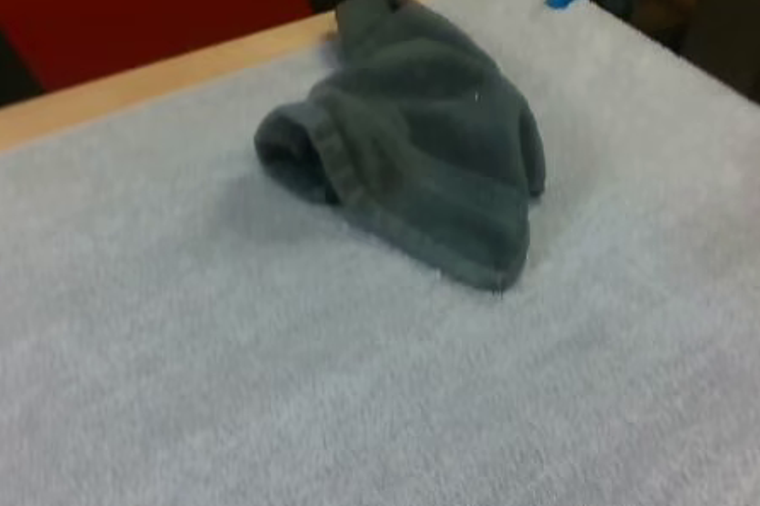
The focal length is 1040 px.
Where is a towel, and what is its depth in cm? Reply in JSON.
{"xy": [420, 157], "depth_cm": 56.5}
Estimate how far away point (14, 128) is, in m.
0.586
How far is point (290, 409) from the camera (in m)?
0.487
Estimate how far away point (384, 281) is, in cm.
55.3
